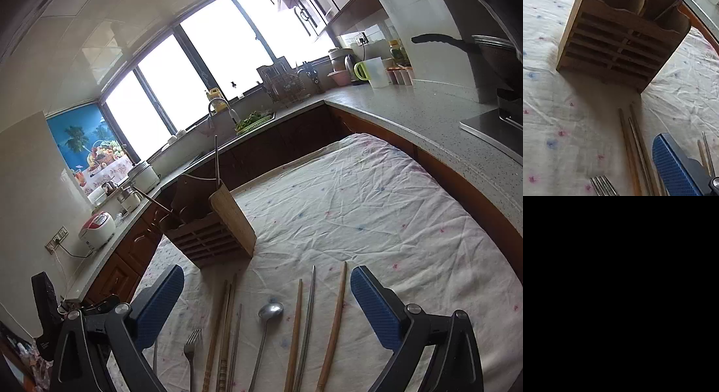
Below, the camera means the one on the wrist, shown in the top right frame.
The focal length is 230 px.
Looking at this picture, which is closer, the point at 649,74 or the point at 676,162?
the point at 676,162

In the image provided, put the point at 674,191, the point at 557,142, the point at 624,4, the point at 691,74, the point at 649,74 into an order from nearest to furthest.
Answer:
1. the point at 674,191
2. the point at 557,142
3. the point at 624,4
4. the point at 649,74
5. the point at 691,74

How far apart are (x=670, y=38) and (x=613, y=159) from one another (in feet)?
0.56

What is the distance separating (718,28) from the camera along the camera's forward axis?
73.8cm

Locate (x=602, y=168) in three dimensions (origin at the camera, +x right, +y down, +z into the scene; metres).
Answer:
(-0.018, 0.078, 0.247)

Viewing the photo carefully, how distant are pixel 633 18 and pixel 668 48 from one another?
0.07 m

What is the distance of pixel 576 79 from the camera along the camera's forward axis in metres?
0.32

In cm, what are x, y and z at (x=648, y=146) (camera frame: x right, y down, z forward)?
(3.8, 6.4, 30.3)

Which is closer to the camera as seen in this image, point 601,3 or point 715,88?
point 601,3

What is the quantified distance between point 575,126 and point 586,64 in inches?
3.64

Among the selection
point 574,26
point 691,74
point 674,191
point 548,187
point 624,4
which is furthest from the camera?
point 691,74

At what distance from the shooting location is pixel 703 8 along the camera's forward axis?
2.801 feet

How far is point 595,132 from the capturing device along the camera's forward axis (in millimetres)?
274

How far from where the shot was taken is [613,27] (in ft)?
0.90

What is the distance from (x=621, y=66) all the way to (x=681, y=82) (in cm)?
18.1

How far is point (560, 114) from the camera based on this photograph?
26.4cm

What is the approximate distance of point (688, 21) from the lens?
0.29 meters

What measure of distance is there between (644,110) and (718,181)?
264 mm

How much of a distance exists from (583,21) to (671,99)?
0.21 meters

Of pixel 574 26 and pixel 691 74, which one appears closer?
pixel 574 26

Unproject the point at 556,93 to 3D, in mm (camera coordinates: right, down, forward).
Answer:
(-80, -5, 282)

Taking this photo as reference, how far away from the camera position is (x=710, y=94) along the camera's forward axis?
1.610ft

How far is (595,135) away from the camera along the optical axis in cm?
27.2
